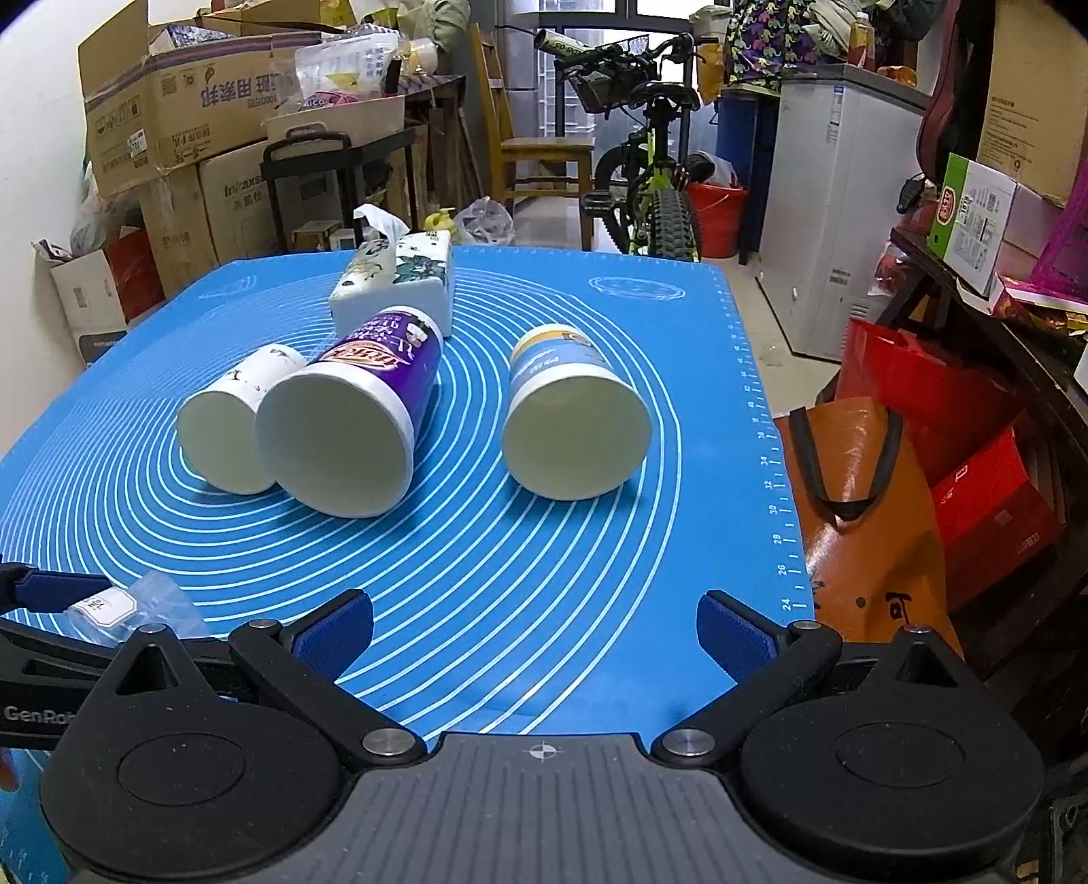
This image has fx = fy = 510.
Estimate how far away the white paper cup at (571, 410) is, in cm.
23.3
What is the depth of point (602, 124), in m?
2.219
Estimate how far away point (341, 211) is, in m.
1.014
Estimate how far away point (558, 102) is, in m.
2.281
